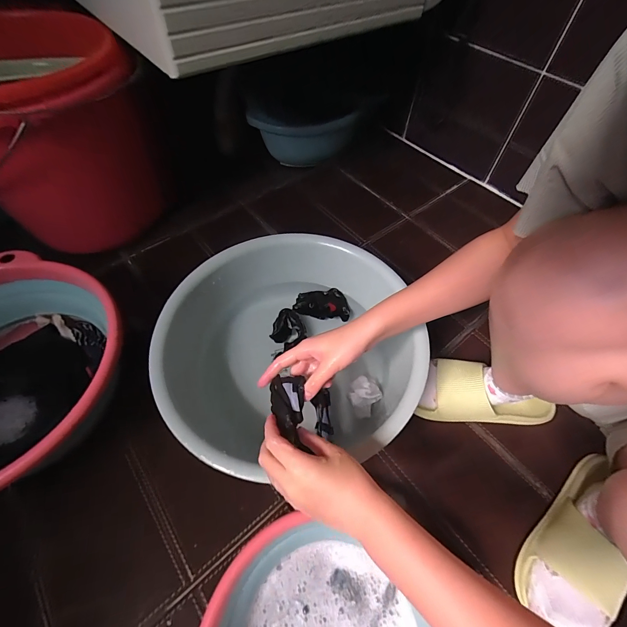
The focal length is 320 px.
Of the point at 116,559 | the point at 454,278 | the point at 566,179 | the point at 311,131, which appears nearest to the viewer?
the point at 566,179

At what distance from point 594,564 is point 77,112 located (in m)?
0.950

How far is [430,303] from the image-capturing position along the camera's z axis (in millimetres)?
370

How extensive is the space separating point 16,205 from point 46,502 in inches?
21.29

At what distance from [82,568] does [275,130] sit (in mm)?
900

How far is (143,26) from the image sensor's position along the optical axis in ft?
1.405

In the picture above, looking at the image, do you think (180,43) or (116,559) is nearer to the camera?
(180,43)

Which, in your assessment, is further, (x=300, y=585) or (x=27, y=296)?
(x=27, y=296)

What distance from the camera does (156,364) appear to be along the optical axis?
1.433 ft

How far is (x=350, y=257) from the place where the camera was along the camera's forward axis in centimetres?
56.6

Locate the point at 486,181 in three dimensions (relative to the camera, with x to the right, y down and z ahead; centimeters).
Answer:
(48.6, -37.2, 87.7)

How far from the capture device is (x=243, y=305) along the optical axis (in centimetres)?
60.3

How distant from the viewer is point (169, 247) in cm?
77.2

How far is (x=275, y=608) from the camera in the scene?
0.398 metres

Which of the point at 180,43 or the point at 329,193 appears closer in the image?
the point at 180,43

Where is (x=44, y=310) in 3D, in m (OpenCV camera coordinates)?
(-0.476, -0.007, 0.587)

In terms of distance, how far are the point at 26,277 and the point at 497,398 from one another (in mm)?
790

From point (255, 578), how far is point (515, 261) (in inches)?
17.51

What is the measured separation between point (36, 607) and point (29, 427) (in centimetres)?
22.4

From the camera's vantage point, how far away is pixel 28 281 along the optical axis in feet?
1.823

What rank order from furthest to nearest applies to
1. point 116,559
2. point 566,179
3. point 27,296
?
point 27,296
point 116,559
point 566,179

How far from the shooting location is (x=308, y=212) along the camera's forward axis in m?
0.835

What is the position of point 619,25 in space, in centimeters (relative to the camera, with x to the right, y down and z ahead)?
(72.3, -68.1, 71.7)
